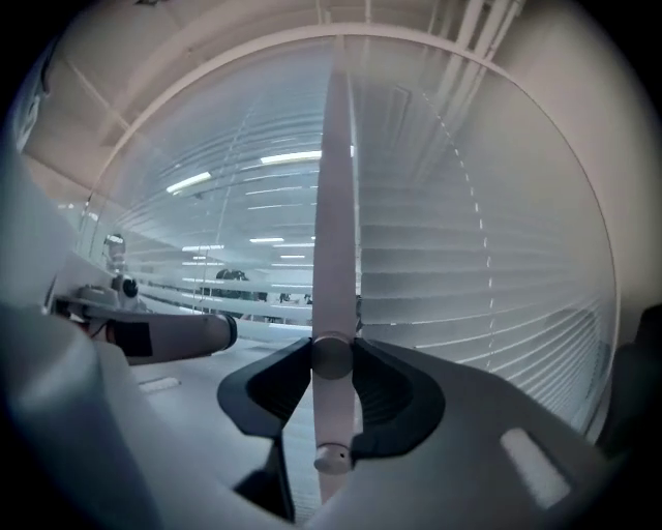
At what distance from the camera does pixel (357, 342) appear? Roughly is fine.
Answer:
approximately 0.09 meters
Which is further off, pixel (432, 266) or the thin white wand at (336, 207)?
Answer:
pixel (432, 266)
0.2 meters — is pixel (347, 341) closer than that to the camera?
Answer:
yes
Work out which of pixel (308, 350) and pixel (379, 282) is closer to the camera.
Answer:
pixel (308, 350)
Q: distance between pixel (347, 341) and the thin white wand at (336, 207)? Roughly is fine.
Answer:
approximately 0.10 meters
Depth reading at pixel (472, 225)? Roughly is fine.
Answer:
approximately 0.15 meters
